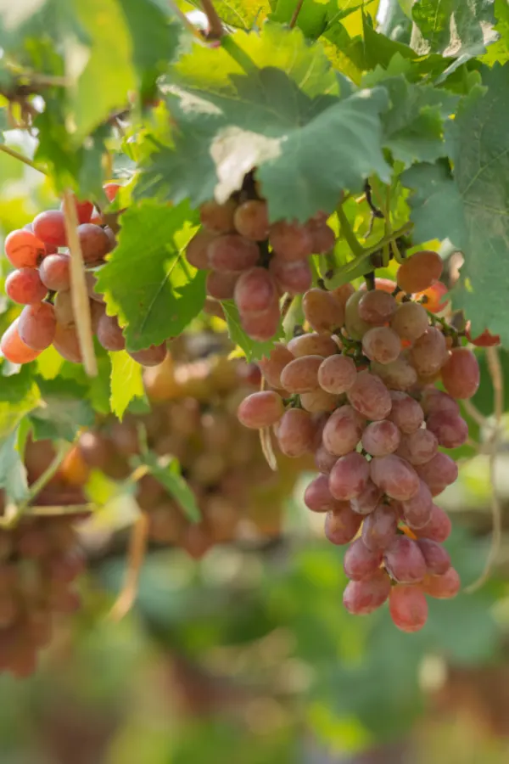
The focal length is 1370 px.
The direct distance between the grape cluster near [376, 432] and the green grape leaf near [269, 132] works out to 151 millimetres.
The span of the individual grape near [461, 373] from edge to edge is 18 millimetres.
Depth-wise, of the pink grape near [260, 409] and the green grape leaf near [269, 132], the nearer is the green grape leaf.
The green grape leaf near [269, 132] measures 98 millimetres across.
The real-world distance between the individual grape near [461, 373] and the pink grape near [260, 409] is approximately 100 millimetres.
